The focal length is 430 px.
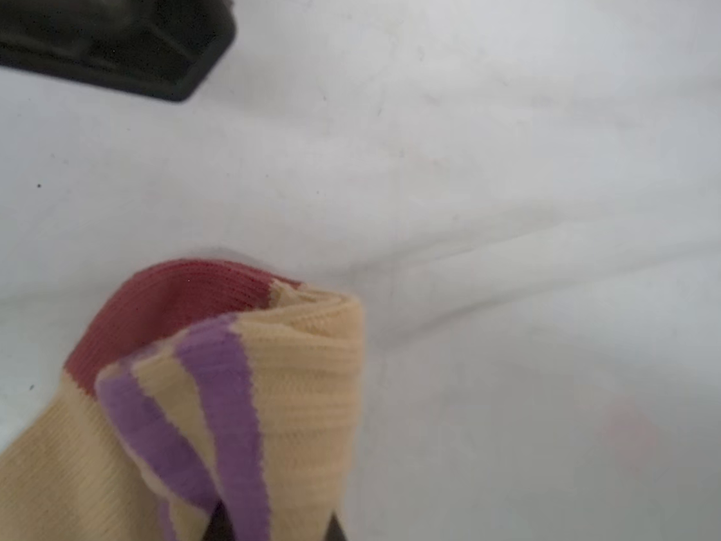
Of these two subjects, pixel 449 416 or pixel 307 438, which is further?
pixel 449 416

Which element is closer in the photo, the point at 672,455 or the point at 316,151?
the point at 316,151

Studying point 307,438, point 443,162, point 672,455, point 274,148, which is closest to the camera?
point 307,438

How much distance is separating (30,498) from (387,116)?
141mm

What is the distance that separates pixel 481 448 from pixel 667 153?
0.13 metres

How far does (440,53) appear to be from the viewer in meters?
0.15

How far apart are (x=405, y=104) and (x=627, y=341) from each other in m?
0.11

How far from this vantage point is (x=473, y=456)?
0.466 feet

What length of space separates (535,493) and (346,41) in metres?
0.15

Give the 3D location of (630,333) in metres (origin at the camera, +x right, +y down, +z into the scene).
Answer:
(0.089, 0.020, 0.171)

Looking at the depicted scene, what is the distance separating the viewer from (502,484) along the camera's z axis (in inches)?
5.69

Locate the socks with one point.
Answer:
[69, 513]

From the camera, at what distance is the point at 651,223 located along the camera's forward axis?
0.18 m

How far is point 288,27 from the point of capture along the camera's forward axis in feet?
0.44

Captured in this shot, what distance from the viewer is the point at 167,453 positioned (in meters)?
0.08

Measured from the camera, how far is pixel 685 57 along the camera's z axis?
198 millimetres

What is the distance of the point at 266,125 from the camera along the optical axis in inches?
5.05

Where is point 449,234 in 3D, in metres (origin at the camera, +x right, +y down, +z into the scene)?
(0.026, -0.011, 0.148)
